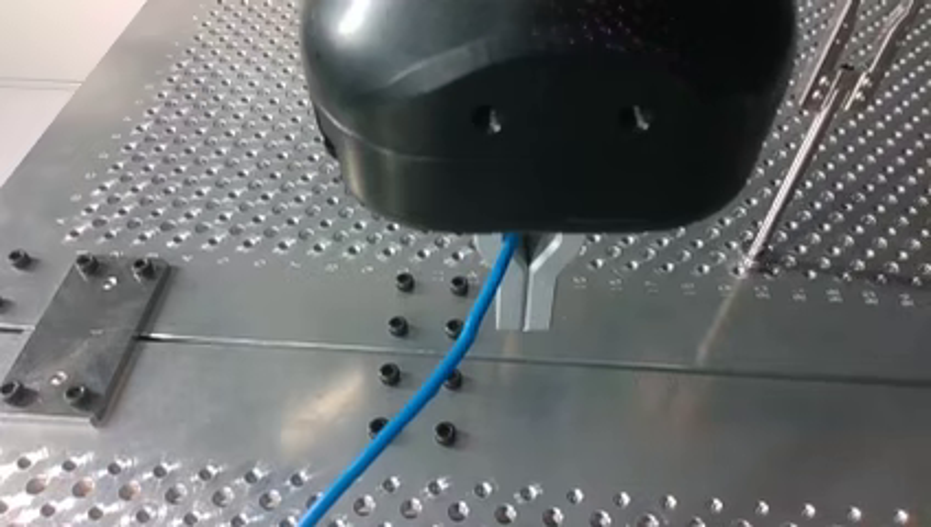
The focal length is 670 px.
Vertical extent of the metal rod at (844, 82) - 12.2 cm
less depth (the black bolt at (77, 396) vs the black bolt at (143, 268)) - the black bolt at (77, 396)
